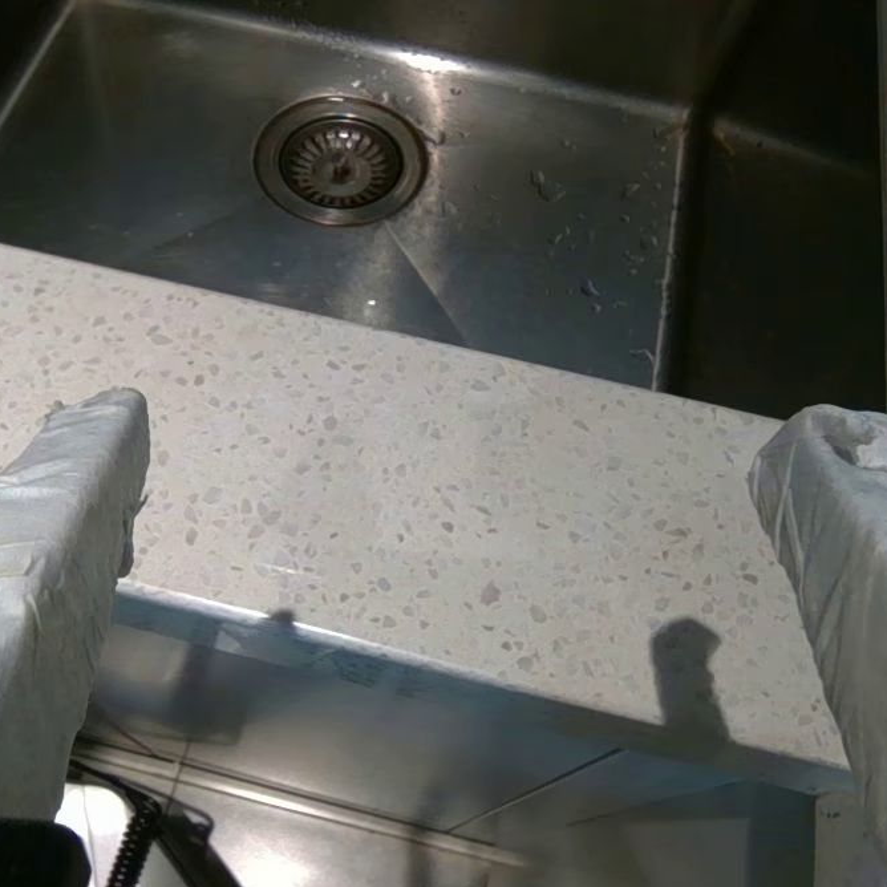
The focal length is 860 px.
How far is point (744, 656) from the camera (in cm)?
21.9
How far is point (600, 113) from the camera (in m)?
0.611
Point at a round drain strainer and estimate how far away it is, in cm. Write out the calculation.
Position in the image: (341, 161)
Opposite edges: (255, 161), (424, 161)
Span in pixels = 424 - 255 = 169 px
True span ≈ 11.5 cm
Depth = focal length · true span / span in pixels = 860 · 11.5 / 169 = 58.5 cm
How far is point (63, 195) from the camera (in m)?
0.561
